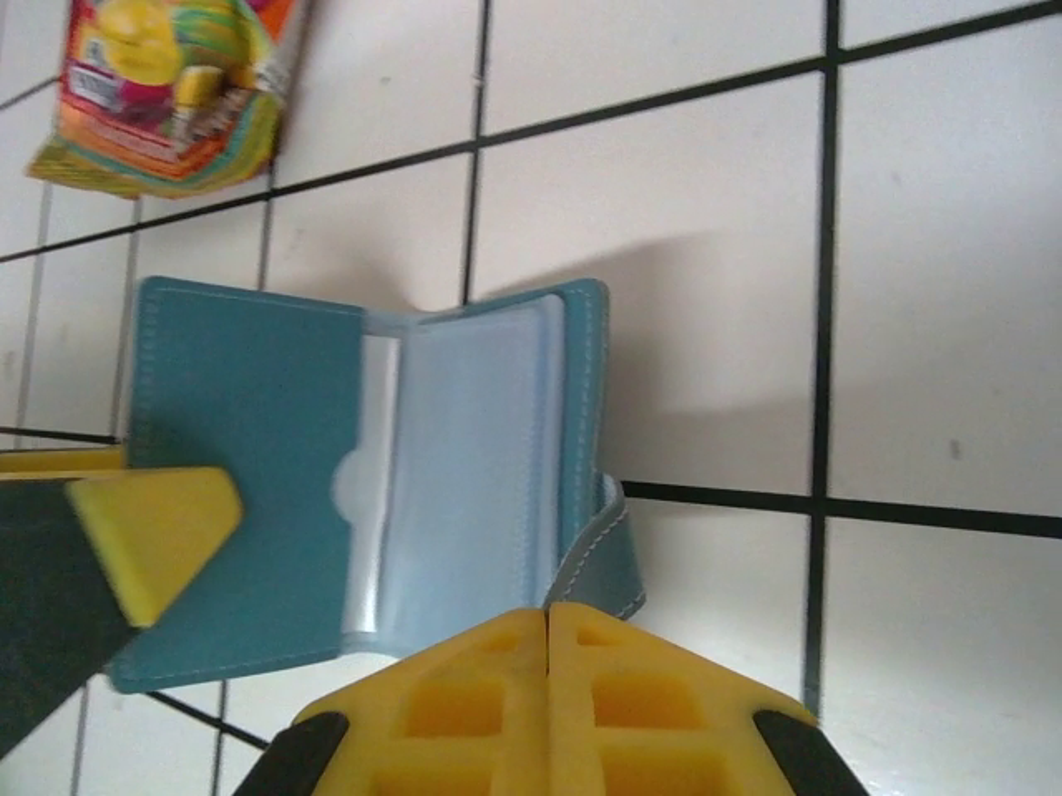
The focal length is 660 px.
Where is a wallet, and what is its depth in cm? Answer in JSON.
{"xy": [407, 455], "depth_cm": 19.4}
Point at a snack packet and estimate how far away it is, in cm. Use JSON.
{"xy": [171, 83], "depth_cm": 23.2}
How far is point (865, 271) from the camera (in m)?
0.14
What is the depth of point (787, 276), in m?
0.15
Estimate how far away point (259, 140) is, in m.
0.23
